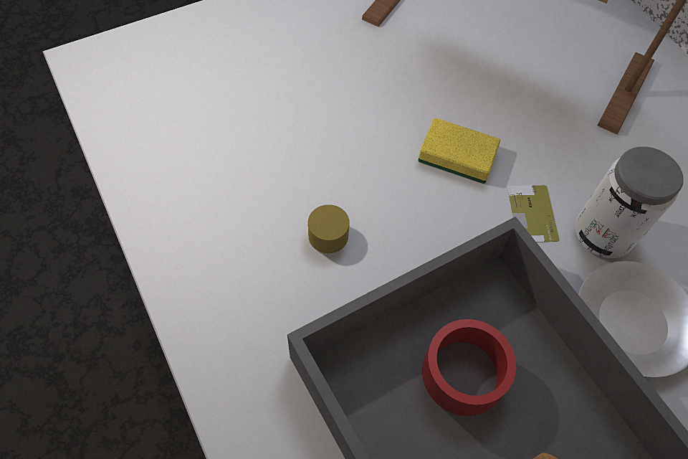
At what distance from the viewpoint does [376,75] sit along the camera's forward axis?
3.160 ft

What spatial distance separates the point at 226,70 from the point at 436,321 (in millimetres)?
483

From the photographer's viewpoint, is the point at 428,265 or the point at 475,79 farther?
the point at 475,79

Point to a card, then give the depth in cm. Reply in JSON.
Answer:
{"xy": [534, 211], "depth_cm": 85.4}

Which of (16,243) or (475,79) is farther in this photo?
(16,243)

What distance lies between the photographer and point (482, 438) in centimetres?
70.5

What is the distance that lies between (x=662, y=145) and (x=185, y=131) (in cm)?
66.7

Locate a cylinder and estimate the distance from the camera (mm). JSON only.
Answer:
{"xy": [328, 229], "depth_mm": 792}

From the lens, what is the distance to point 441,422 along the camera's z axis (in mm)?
712

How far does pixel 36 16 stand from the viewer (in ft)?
7.347

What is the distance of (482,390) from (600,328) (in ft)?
0.474

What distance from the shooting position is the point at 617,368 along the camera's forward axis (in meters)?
0.687

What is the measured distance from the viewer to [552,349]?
758mm

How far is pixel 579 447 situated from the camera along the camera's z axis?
2.309 ft

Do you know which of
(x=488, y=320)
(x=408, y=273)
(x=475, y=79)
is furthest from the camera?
(x=475, y=79)

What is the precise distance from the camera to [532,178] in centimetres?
88.1

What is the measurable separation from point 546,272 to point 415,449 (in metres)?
0.243

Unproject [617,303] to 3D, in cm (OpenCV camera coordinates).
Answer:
(33.1, 9.0, 78.8)

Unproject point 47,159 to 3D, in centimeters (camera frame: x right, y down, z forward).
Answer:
(-88.7, -20.9, 194.7)
